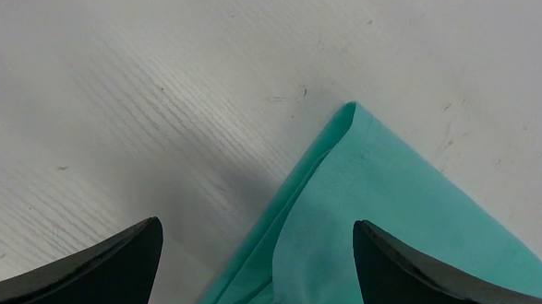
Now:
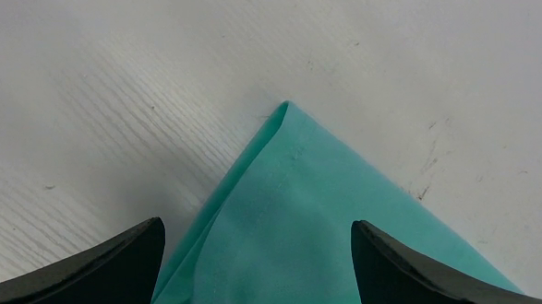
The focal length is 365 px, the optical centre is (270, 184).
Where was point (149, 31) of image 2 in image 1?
[157, 12]
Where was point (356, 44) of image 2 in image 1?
[369, 22]
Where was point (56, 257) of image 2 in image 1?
[70, 236]
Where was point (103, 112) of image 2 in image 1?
[114, 94]
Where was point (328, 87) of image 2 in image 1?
[339, 68]
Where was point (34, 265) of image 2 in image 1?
[50, 244]
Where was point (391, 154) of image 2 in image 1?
[404, 136]
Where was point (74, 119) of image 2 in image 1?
[85, 101]
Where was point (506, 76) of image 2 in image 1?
[529, 54]
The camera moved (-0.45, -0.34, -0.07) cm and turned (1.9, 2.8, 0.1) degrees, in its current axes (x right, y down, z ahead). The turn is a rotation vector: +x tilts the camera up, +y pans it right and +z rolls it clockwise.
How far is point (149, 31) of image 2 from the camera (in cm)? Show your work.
In image 1: (157, 12)
Lens distortion: small
With the camera's turn undone = (157, 12) rotated by (-1.9, -2.8, -0.1) degrees = (139, 24)
Disparity in x = 139 - 149 = -10 px
Pixels from centre = 139 - 270 = -131 px
Depth = (focal length * move right - pixels from centre * move ahead) / disparity = (365 * (-0.45) - (-131) * (-0.07)) / (-10) = (-164.25 - 9.17) / (-10) = -173.42 / (-10) = 17.3 cm
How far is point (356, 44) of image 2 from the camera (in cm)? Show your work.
In image 1: (369, 22)
Lens distortion: small
With the camera's turn undone = (369, 22) rotated by (-1.9, -2.8, -0.1) degrees = (349, 38)
Disparity in x = 349 - 356 = -7 px, too small to triangulate
Depth by eye ≈ 20.5 cm
